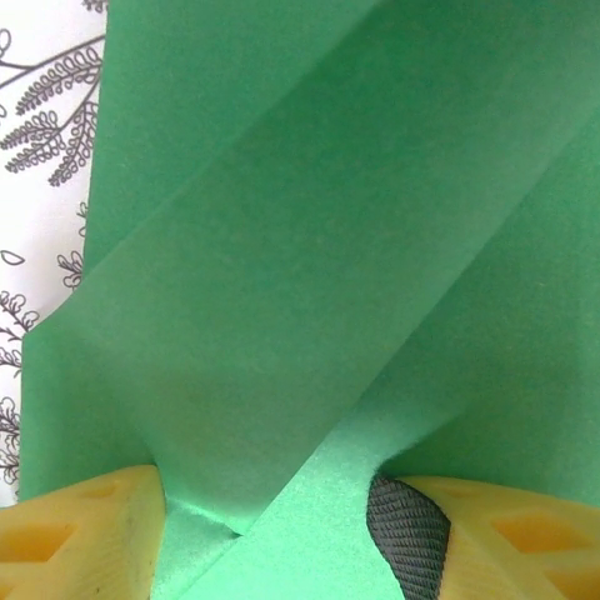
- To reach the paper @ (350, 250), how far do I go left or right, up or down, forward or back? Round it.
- right 1cm, up 5cm, back 0cm
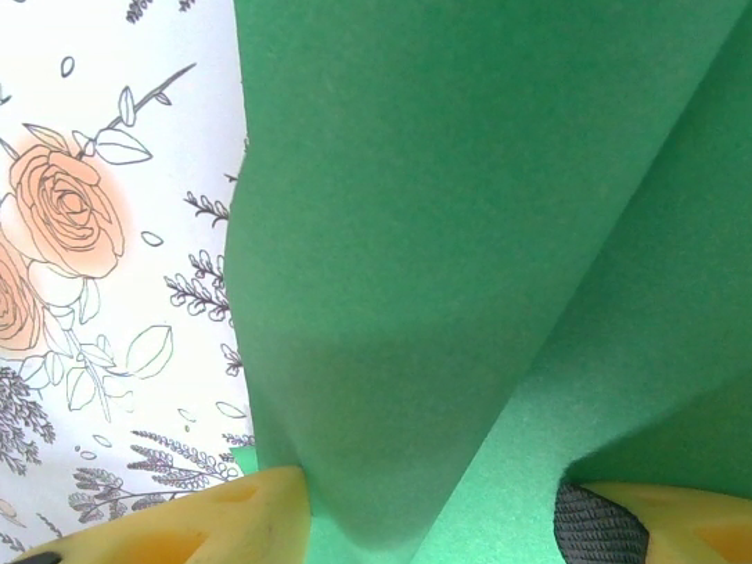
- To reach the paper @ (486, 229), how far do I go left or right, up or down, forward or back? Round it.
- right 0cm, up 5cm, back 0cm
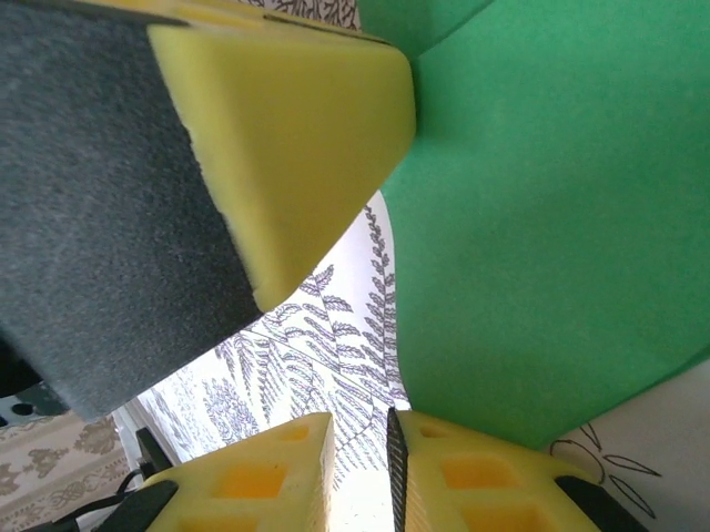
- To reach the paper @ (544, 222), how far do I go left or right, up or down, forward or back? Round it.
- right 3cm, up 5cm, back 1cm
